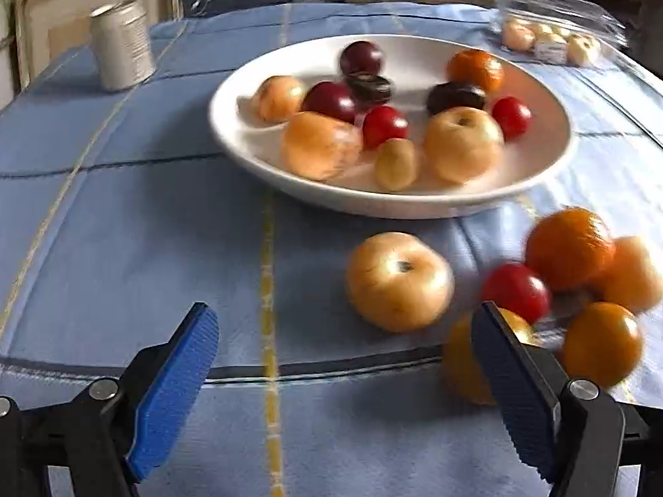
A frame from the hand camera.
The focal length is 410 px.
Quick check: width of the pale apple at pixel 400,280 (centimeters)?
approximately 4.6 cm
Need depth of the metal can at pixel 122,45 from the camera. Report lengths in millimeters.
approximately 343 mm
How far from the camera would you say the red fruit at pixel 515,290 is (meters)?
approximately 0.157 m
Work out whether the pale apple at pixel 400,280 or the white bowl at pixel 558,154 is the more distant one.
the white bowl
